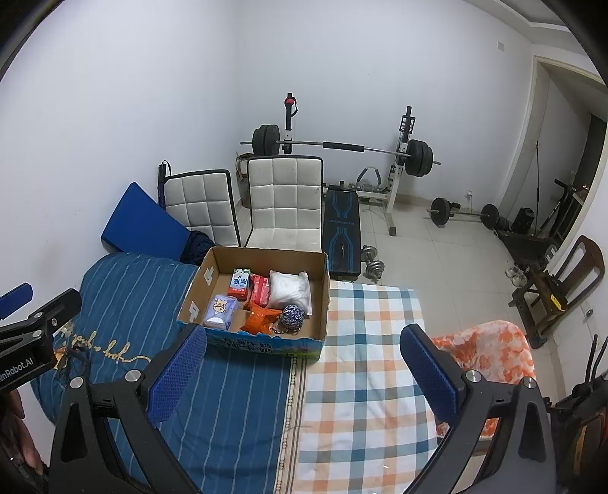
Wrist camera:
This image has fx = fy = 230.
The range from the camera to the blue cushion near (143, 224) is 828 mm.
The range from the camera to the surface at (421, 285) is 1522 mm.
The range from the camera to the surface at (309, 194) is 1165 mm.
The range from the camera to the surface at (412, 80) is 1409 mm.
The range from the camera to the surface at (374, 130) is 1788 mm.
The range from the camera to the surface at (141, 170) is 823 mm.
